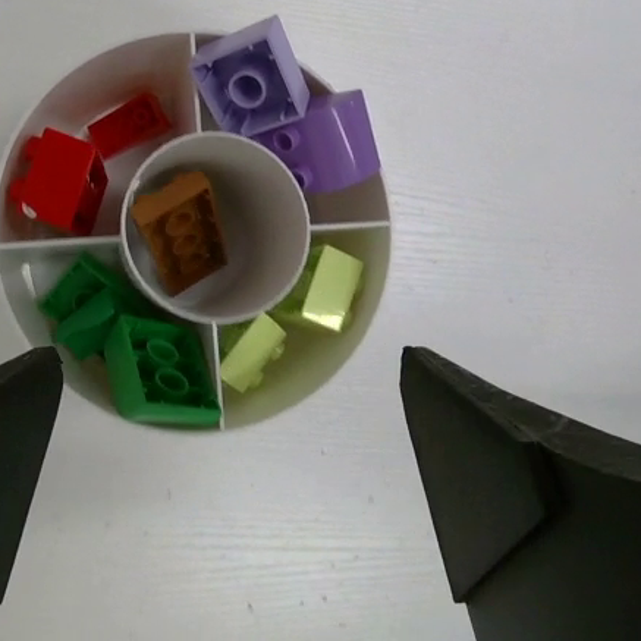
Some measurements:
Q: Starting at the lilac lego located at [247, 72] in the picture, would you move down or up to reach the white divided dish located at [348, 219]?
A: down
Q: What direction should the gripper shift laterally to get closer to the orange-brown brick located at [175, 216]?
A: left
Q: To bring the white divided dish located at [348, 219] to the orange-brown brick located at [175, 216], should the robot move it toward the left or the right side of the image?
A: left
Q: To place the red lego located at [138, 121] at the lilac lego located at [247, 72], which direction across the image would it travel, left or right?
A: right
